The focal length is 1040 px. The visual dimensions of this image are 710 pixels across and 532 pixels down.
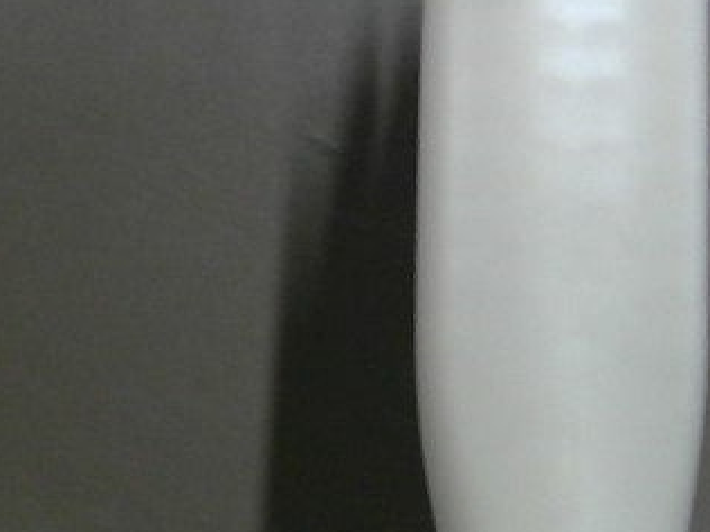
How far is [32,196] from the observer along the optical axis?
261mm

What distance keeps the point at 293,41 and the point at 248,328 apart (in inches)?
2.81

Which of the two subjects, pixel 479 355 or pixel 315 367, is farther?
pixel 315 367

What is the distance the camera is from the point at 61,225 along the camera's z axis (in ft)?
0.852

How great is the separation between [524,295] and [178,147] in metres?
0.151

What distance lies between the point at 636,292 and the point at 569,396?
16 millimetres

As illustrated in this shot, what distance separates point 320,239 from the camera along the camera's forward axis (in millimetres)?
254

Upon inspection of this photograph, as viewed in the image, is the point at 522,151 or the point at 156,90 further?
the point at 156,90

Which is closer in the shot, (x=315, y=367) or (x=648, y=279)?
(x=648, y=279)

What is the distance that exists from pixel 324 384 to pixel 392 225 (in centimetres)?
4.2

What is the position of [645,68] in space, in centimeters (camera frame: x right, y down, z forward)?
(3.7, -2.5, 13.0)

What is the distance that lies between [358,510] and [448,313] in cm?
12.9

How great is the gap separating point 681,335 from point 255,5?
16.4 centimetres

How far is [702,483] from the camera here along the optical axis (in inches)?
9.56

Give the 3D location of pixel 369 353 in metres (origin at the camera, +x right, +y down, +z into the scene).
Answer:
(0.004, 0.021, 0.251)

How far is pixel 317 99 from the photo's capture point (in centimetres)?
25.7

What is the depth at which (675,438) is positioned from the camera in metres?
0.127

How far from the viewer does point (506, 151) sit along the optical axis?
0.129 metres

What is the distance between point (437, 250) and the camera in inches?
5.26

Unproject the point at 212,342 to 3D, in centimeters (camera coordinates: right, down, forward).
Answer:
(-3.4, 1.8, 25.5)

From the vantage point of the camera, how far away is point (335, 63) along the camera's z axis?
0.257m
